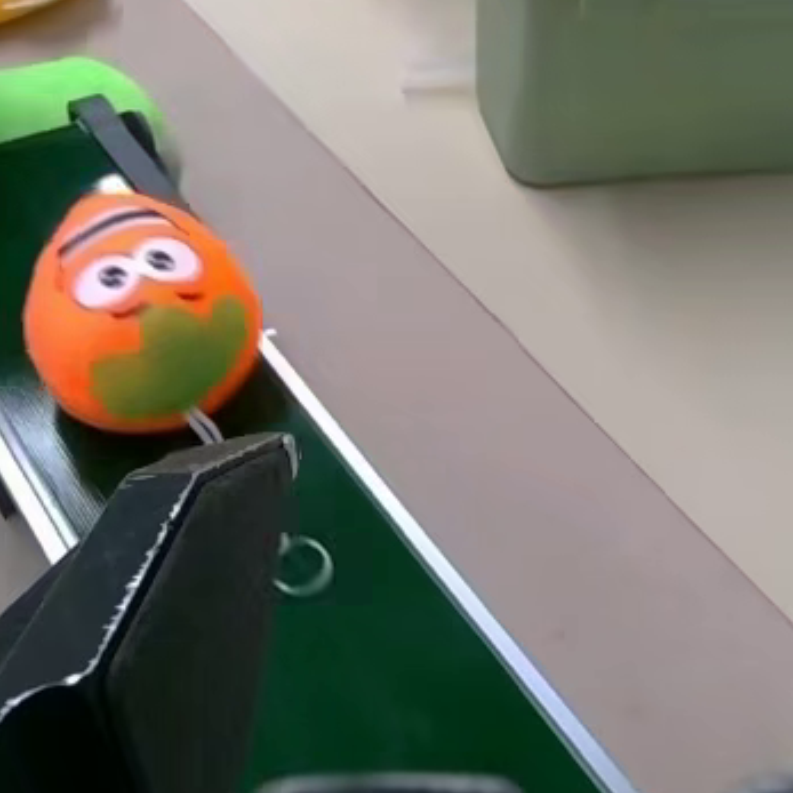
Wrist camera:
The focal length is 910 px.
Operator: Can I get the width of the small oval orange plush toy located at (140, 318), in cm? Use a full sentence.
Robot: The width across the small oval orange plush toy located at (140, 318) works out to 7.1 cm.
